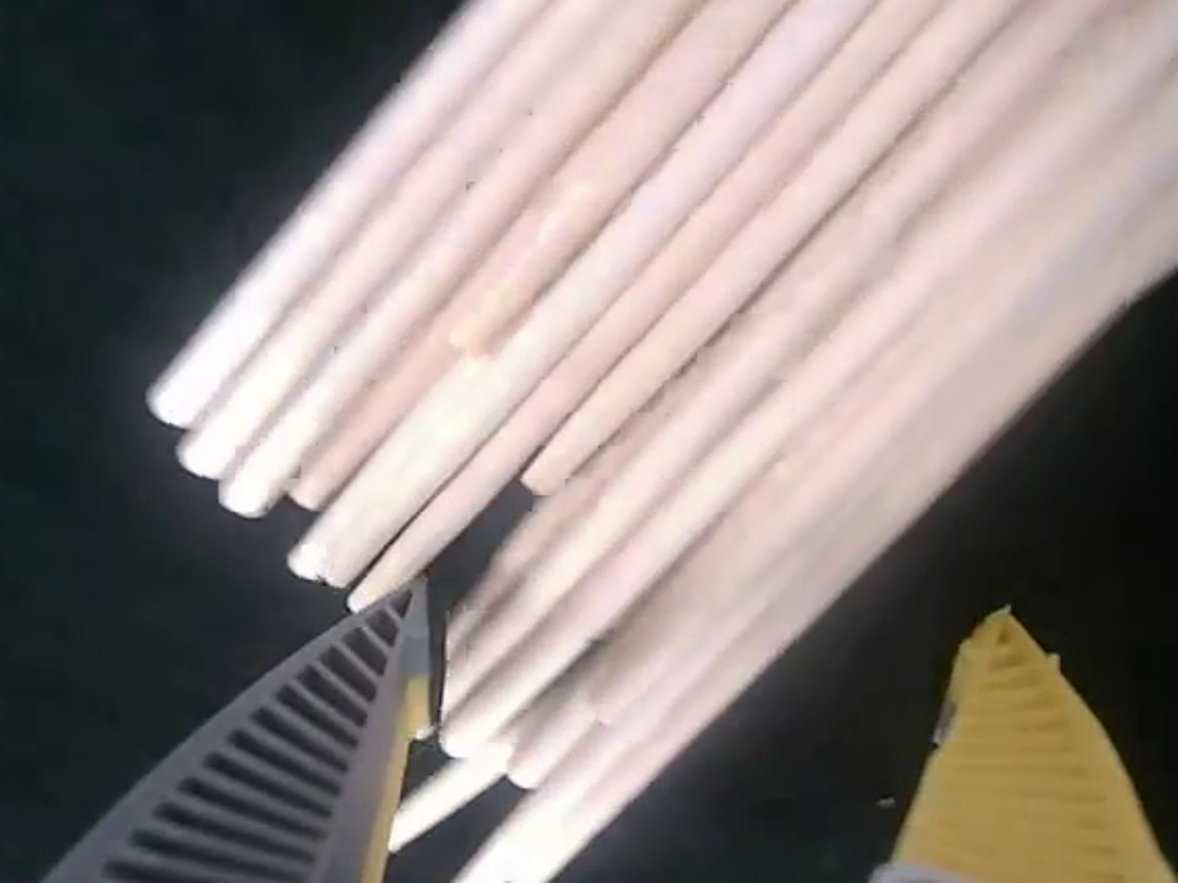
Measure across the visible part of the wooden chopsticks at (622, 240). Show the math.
Physical size ~ 7.5 cm
Edge pixels: (434, 45), (902, 531)
Size in the image = sqrt((902 - 434)**2 + (531 - 45)**2) = 675 px
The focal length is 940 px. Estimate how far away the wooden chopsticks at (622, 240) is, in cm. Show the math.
Distance from the camera = focal length * physical size / size in the image = 940 * 7.5 / 675 = 10.4 cm
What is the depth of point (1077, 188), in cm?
9.7
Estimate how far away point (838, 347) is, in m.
0.103
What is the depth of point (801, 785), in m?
0.136
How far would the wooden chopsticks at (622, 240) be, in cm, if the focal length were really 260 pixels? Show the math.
Distance from the camera = focal length * physical size / size in the image = 260 * 7.5 / 675 = 2.9 cm
